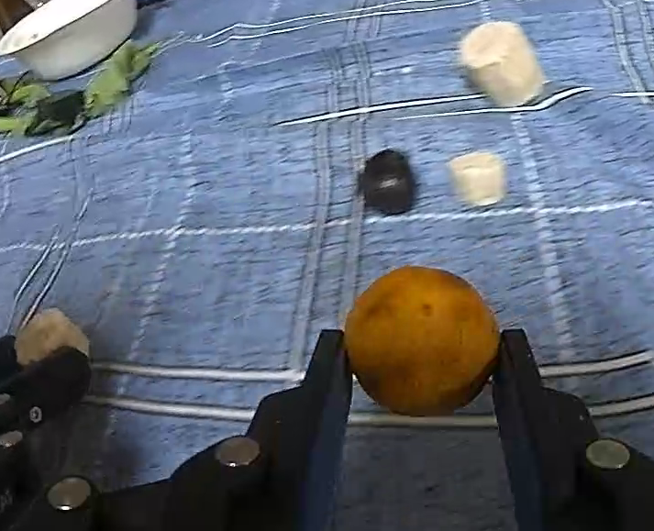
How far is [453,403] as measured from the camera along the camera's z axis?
108 millimetres

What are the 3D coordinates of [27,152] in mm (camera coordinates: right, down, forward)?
(-190, -64, 314)

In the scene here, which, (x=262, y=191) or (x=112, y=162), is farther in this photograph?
(x=112, y=162)

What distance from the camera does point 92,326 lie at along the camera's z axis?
22.6cm

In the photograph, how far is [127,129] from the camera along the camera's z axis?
330 millimetres

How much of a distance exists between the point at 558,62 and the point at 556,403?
22.0cm

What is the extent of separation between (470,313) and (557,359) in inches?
2.61

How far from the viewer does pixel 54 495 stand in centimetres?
7.5

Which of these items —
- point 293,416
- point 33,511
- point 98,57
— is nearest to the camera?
point 33,511

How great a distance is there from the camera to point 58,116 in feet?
1.173

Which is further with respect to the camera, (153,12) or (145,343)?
(153,12)

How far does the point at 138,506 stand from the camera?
0.259 feet

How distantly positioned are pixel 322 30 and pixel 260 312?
0.732 ft

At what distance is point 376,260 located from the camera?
0.206 meters

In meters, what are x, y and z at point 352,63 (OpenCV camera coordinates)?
(0.013, -0.112, 0.302)

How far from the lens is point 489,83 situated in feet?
0.780

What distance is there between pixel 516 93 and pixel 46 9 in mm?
466

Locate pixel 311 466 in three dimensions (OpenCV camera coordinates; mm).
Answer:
(-3, 31, 83)

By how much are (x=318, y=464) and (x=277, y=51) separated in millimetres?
306

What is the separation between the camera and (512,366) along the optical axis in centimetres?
10.3

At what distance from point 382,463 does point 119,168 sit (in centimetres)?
20.8

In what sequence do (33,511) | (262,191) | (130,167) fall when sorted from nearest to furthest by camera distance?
(33,511)
(262,191)
(130,167)

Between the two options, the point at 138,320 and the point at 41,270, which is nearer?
the point at 138,320
